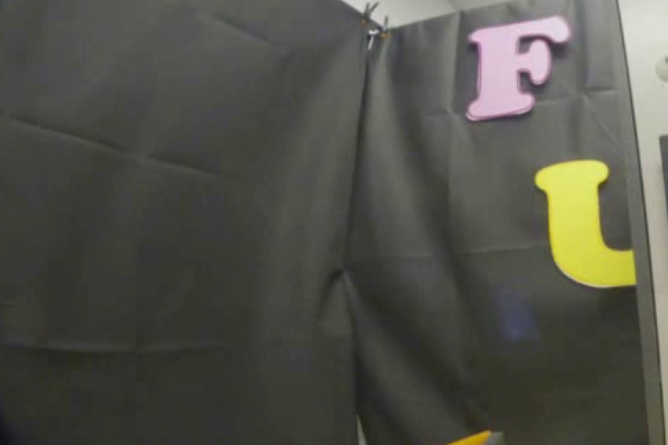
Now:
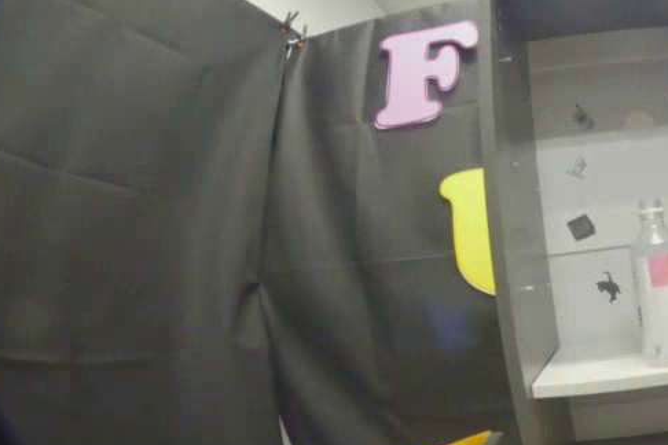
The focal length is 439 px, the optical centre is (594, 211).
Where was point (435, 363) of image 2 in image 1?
[525, 351]
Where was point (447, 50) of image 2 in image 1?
[538, 44]
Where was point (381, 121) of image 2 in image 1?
[473, 112]
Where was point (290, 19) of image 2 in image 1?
[370, 10]
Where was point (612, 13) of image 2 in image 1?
out of view
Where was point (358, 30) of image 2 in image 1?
[443, 23]
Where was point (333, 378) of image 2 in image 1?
[416, 364]
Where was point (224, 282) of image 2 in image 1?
[308, 268]
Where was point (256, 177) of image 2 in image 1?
[342, 165]
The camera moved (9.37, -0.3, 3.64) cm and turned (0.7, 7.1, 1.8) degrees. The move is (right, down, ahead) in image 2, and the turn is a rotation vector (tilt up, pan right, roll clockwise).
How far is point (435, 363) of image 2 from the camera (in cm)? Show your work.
In image 1: (525, 351)
Lens distortion: too large to triangulate
Depth by eye ≈ 89.4 cm
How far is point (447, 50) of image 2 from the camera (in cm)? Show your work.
In image 1: (538, 44)
Lens distortion: too large to triangulate
Depth by eye ≈ 110.9 cm
